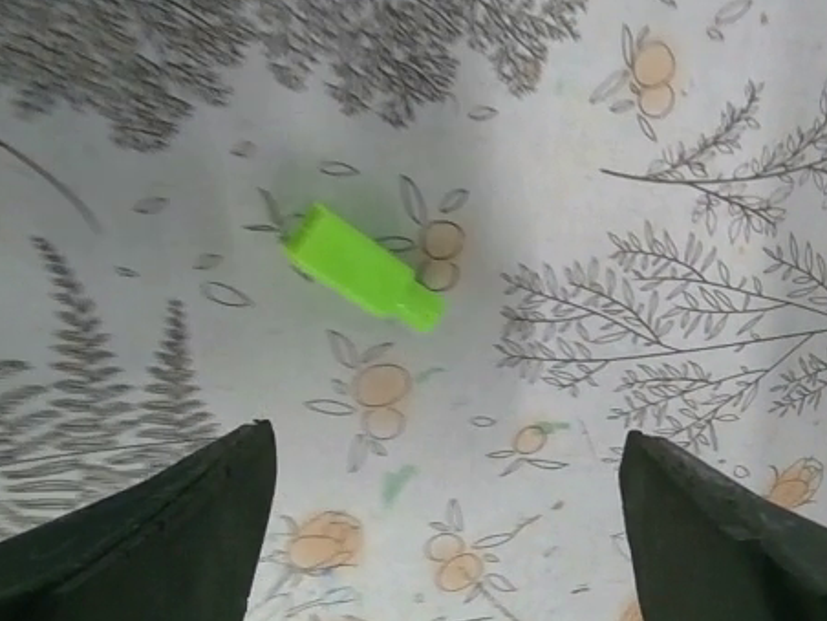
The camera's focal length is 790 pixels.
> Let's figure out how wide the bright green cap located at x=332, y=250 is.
1.3 cm.
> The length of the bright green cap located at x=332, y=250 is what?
3.7 cm.
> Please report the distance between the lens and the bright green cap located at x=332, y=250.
16.1 cm.
